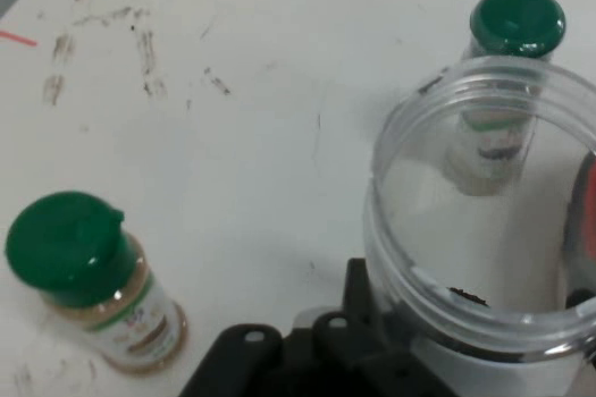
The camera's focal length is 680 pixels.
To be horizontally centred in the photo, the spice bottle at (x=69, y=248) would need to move right.
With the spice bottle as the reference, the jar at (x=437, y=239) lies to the right in the picture.
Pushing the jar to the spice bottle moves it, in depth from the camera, closer
